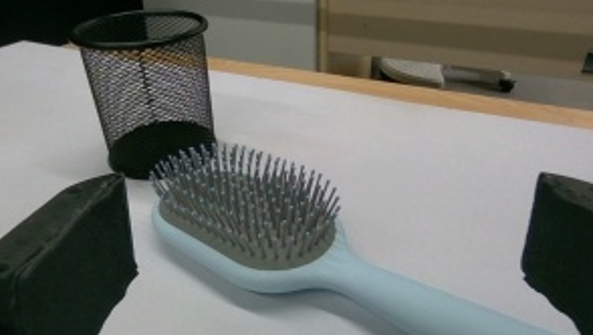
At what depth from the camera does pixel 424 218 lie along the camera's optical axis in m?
0.265

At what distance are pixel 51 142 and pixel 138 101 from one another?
131 millimetres

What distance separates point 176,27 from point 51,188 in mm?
146

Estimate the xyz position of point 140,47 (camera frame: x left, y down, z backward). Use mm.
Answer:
(93, -71, -256)

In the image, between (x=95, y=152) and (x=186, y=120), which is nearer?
(x=186, y=120)

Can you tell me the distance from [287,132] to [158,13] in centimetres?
13.6

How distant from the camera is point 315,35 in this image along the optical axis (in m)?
1.517

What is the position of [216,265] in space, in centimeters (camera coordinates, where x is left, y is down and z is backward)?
(4.0, 4.9, -21.9)

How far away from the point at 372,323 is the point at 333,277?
27 mm

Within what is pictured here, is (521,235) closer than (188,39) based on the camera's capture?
Yes

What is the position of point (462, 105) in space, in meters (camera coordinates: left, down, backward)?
(-0.172, -0.064, -0.456)

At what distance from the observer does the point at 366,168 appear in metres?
0.316

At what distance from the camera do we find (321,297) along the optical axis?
0.214 meters

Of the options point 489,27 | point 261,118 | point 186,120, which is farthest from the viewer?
point 489,27

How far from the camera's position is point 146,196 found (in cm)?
28.9

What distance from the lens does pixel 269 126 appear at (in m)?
0.377

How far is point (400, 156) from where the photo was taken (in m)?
0.330

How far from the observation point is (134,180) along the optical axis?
1.008 ft

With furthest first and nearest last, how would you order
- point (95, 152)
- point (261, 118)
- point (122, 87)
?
point (261, 118)
point (95, 152)
point (122, 87)

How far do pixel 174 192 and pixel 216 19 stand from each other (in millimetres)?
1555

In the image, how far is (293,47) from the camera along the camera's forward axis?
5.153 ft

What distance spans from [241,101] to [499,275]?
0.917 ft

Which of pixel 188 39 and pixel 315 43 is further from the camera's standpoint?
pixel 315 43
